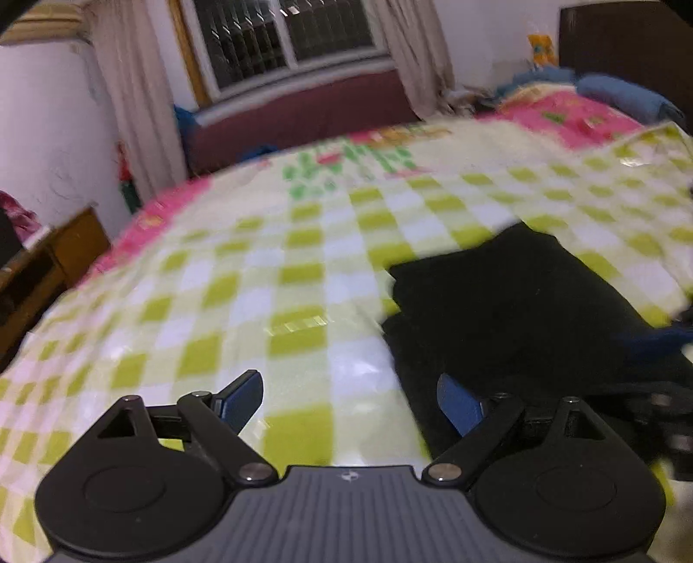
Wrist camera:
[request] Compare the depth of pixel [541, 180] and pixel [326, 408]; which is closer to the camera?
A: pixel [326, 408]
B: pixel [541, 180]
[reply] A
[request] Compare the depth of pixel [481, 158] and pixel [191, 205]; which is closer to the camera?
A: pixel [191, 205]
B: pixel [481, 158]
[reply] B
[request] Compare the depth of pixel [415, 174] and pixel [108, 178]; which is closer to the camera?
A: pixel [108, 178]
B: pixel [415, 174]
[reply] B
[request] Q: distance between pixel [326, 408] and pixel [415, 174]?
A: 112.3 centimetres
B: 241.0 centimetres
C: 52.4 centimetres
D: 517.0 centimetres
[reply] C
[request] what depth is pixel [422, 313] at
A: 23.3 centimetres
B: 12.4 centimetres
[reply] A
